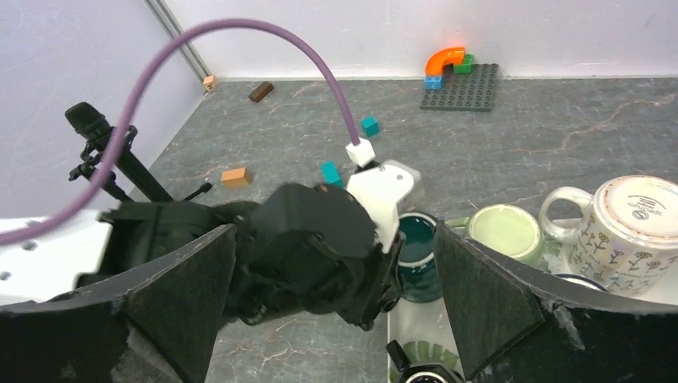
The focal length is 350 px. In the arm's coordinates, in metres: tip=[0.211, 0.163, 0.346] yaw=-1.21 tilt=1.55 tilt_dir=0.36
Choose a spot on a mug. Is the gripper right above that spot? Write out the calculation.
Mug: pixel (620, 246)
Spot straight below the gripper: (409, 362)
Error right in the image ~ 0.217 m
Error up in the image ~ 0.082 m
Image right, in the arm's axes = (cos(yaw), sin(yaw)) = (cos(-1.21), sin(-1.21)) = (0.353, -0.936)
Image up, in the arm's axes = (-sin(yaw), cos(yaw)) = (0.936, 0.353)
Move = error right * image right + error up * image up = 0.217 * (0.353, -0.936) + 0.082 * (0.936, 0.353) = (0.153, -0.174) m
Target = tip + move = (0.211, 0.163) + (0.153, -0.174) = (0.364, -0.011) m
Distance to move = sqrt(0.153**2 + (-0.174)**2) = 0.232 m
Lined up (within 0.02 m)? 0.232 >= 0.02, so no
